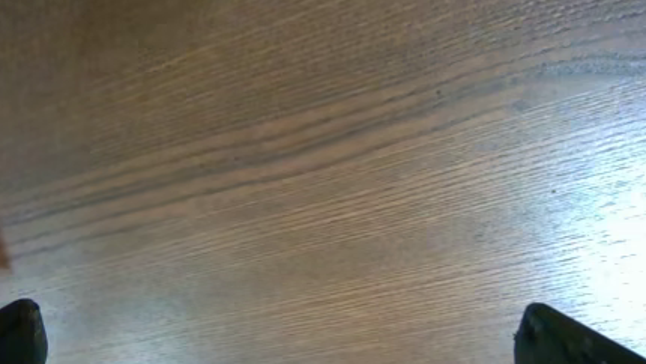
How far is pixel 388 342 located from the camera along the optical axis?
0.265m

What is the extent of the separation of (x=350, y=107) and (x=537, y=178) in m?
0.088

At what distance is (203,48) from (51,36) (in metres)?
0.075

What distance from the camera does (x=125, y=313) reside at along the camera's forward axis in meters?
0.274

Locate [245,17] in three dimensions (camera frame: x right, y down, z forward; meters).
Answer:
(-0.034, -0.072, 0.206)

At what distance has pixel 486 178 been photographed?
0.226 metres

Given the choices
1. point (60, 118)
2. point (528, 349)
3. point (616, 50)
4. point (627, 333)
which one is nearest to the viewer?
point (528, 349)

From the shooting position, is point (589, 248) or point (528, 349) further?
point (589, 248)

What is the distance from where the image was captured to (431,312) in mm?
256

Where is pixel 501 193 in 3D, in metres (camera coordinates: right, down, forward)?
(0.080, 0.005, 0.228)

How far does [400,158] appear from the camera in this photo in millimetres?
226

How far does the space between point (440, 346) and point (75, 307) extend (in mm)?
204

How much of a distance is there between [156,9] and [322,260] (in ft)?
0.471

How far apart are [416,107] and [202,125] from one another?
0.324 feet

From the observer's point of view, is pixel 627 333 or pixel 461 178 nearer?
pixel 461 178

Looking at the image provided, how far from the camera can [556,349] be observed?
8.7 cm

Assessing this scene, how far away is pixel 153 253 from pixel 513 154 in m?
0.184

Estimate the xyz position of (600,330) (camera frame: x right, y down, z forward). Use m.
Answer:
(0.133, 0.071, 0.252)

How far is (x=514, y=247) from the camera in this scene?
0.781ft

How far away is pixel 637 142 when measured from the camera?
21.5cm

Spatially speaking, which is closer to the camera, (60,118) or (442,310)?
(60,118)

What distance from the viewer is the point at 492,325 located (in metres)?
0.256

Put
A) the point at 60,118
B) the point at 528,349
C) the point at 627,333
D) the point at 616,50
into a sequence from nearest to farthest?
the point at 528,349, the point at 616,50, the point at 60,118, the point at 627,333
